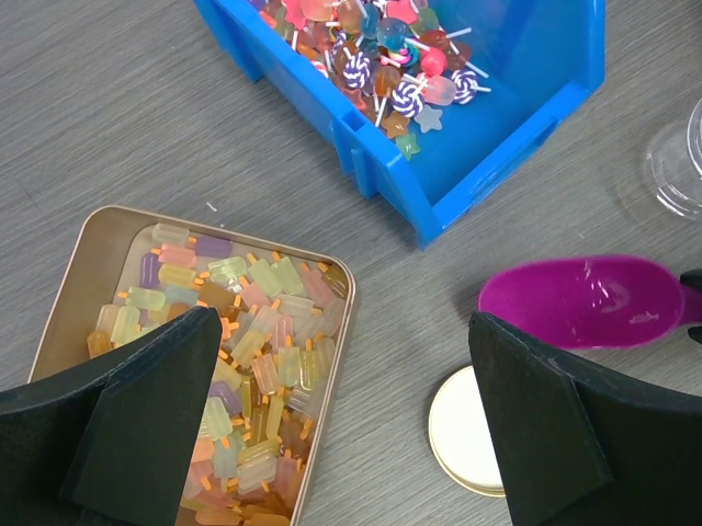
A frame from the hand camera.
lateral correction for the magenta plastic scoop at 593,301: right
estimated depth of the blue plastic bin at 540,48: 27.1 cm
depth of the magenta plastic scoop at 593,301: 27.5 cm
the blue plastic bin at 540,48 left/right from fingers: right 12.5 cm
